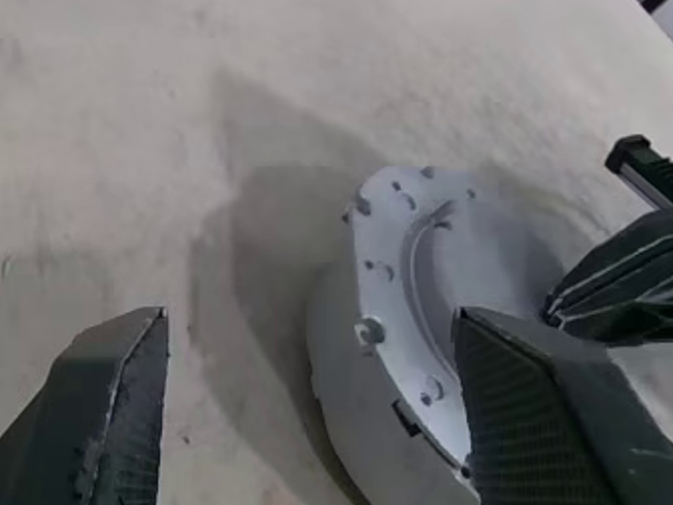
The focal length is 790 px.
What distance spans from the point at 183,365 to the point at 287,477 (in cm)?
3.2

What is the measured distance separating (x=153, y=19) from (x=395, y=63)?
112 mm

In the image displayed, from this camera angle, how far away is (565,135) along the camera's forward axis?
1.227 feet

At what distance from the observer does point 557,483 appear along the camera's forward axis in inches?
2.98

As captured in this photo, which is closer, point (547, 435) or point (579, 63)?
point (547, 435)

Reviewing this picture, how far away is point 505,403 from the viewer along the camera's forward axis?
9.1 centimetres

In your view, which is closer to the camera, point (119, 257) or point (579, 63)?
point (119, 257)

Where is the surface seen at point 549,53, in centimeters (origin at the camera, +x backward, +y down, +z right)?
(-42.7, -10.3, 10.9)

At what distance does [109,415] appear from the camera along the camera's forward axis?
0.233ft

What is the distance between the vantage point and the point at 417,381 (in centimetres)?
14.9

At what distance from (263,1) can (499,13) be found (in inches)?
7.19

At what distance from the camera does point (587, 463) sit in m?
0.070

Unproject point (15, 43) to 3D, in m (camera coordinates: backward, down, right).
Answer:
(-0.182, -0.050, -0.076)

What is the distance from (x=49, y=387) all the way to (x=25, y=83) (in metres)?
0.124

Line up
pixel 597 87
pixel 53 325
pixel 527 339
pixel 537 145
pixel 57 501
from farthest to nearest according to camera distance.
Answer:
pixel 597 87
pixel 537 145
pixel 53 325
pixel 527 339
pixel 57 501

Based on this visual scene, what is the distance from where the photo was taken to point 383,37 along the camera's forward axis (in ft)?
1.026

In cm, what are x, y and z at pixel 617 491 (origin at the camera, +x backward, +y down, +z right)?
(-6.7, 2.0, 2.3)

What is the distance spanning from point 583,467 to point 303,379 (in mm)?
114

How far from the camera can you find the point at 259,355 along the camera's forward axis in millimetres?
176

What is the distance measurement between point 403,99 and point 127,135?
130 mm

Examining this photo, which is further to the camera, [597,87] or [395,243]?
[597,87]

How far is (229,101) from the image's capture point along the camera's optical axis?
22.5 cm

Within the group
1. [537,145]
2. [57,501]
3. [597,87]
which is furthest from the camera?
[597,87]
